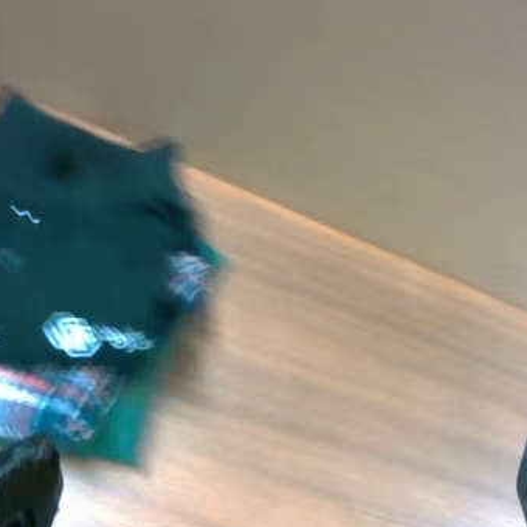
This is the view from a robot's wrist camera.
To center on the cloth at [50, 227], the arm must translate left.
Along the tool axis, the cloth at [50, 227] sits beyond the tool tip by 26 centimetres.
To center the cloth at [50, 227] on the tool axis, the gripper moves 17 centimetres left and 5 centimetres down.
